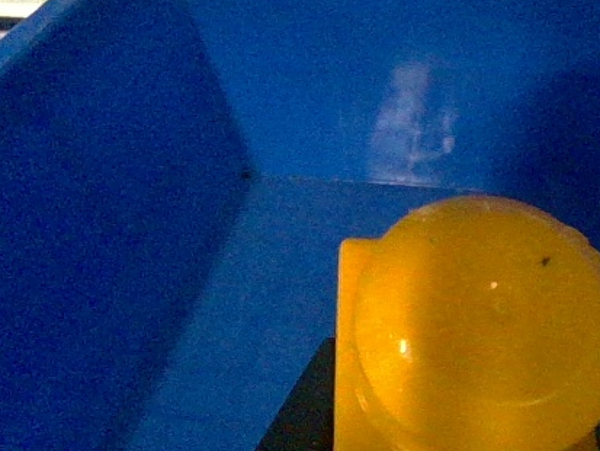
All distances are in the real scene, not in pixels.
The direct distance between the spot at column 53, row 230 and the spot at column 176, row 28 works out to 142 mm.
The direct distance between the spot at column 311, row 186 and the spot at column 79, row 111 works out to 169 mm.
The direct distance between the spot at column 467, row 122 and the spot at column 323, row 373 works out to 297 mm.
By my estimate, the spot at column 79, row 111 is 285 mm from the camera.
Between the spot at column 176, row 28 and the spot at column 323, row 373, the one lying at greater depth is the spot at column 176, row 28.
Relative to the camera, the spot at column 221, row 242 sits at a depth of 393 mm.
